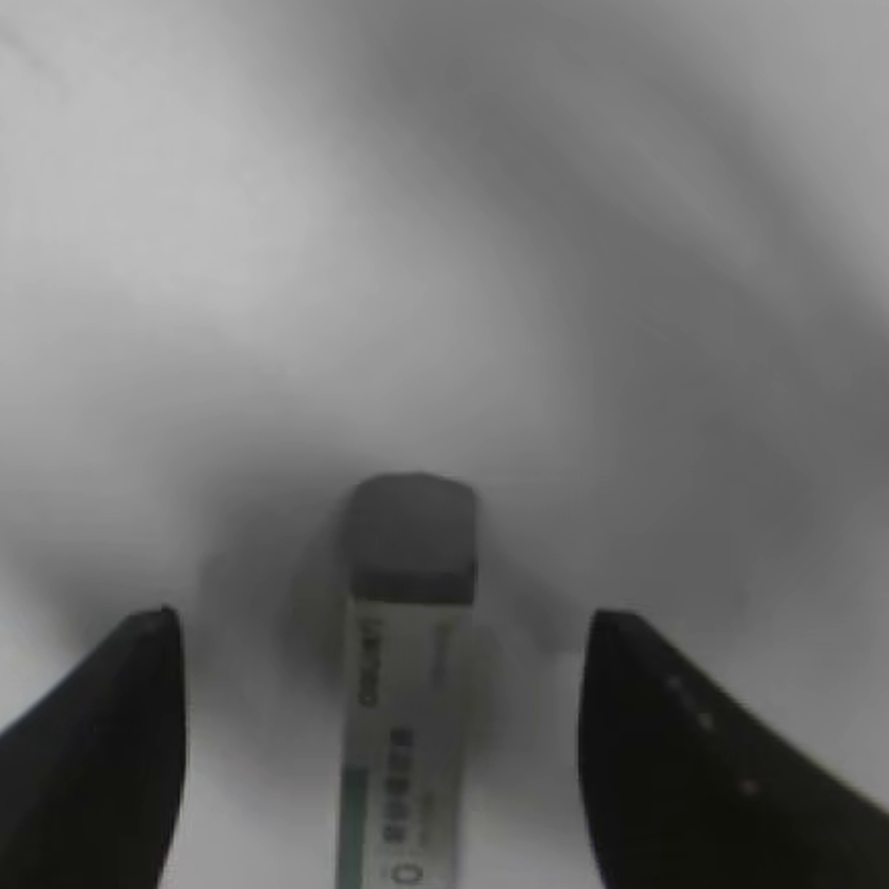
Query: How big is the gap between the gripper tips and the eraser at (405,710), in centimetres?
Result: 1.0 centimetres.
